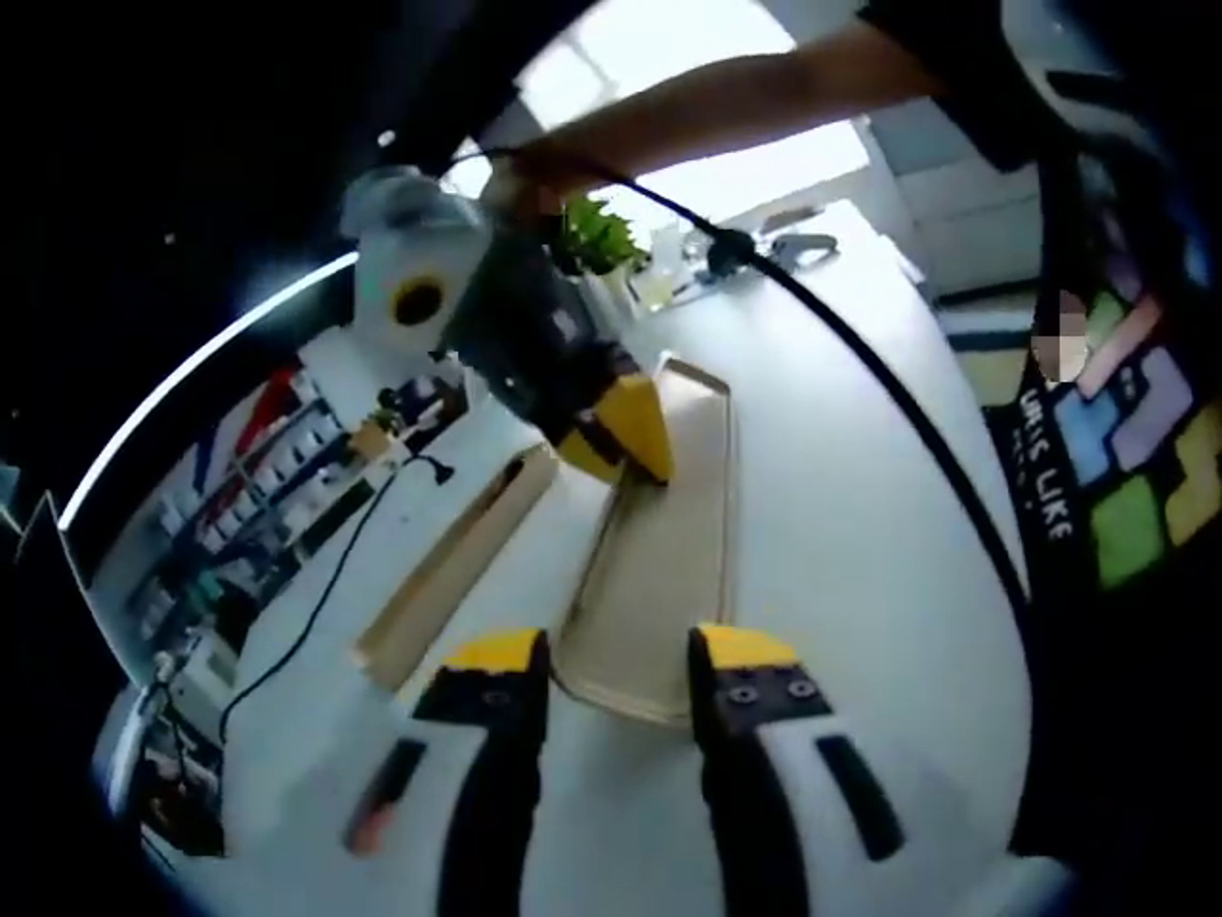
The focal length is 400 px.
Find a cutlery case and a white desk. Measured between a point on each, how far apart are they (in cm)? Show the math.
Cutlery case: at (663, 574), depth ≈ 14.5 cm
White desk: at (841, 554), depth ≈ 12.7 cm
Offset in the image plane ≈ 6.4 cm
Depth offset = 14.5 − 12.7 = 1.8 cm
Straight-line distance = √(offset in the image plane² + depth offset²) = √(6.4² + 1.8²) = 6.6 cm
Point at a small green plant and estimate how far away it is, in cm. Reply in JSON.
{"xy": [600, 237], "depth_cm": 90.5}
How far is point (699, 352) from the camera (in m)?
0.43
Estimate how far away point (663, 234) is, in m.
1.37
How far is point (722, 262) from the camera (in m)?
0.74
